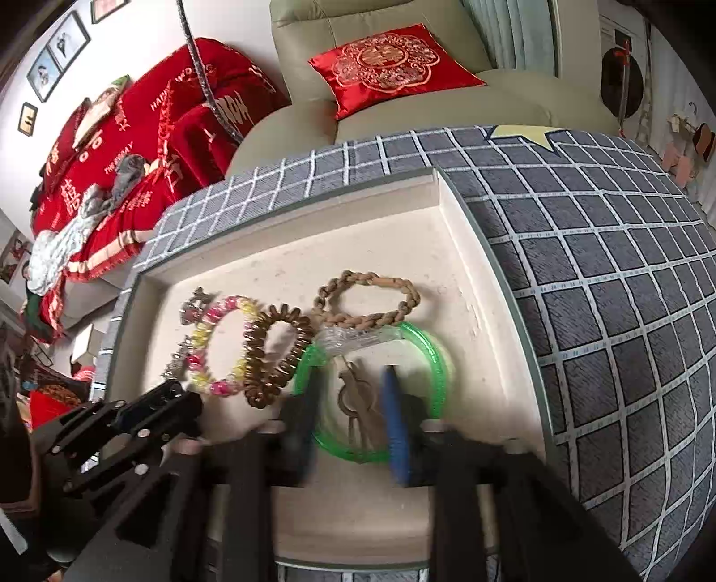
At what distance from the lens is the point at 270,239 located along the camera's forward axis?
207 mm

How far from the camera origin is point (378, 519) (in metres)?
0.103

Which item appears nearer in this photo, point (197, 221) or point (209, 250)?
point (209, 250)

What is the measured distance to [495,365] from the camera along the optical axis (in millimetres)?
125

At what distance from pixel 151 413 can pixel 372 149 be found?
308 mm

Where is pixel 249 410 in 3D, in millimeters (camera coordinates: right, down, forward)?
(-60, 62, 148)

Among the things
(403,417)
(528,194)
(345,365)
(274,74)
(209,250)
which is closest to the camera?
(403,417)

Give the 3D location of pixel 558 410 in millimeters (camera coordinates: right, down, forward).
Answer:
(106, 53, 103)

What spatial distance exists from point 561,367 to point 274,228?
0.212 metres

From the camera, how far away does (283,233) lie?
8.06 inches

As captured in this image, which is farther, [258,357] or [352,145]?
[352,145]

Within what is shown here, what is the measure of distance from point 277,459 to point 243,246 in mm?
182

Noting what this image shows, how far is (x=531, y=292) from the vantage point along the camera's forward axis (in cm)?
13.9

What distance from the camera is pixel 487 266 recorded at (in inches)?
4.92

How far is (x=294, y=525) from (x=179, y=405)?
96mm

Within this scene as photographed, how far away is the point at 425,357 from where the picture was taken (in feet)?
0.449

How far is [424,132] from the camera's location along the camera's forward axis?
0.848 feet

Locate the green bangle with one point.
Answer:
[430,354]
